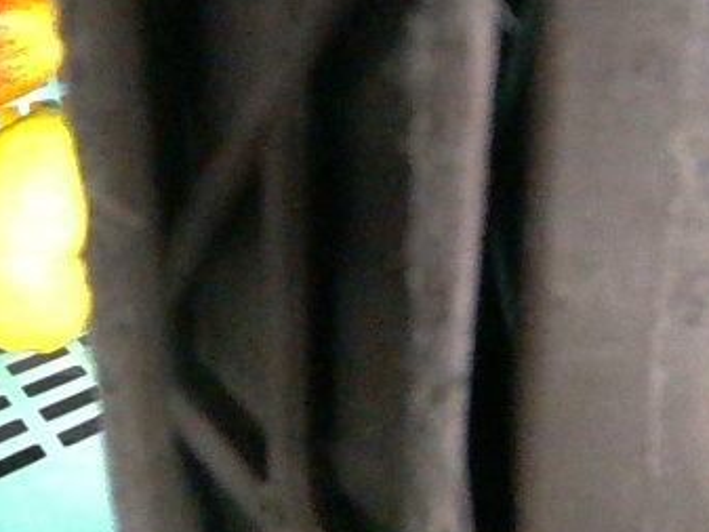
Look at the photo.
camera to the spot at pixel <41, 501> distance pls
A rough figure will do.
10 inches

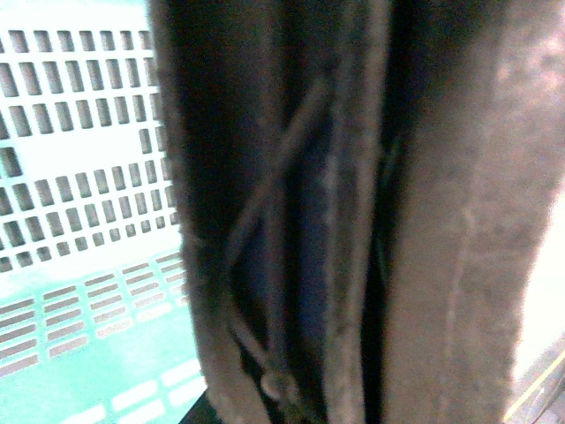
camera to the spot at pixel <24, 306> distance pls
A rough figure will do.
9 inches

